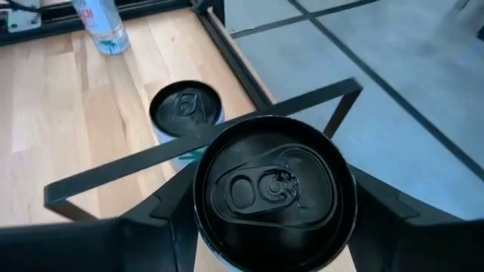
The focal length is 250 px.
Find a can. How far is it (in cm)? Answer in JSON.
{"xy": [274, 184], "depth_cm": 7.9}
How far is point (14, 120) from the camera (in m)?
0.357
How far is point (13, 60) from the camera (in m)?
0.422
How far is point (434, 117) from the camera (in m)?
1.432
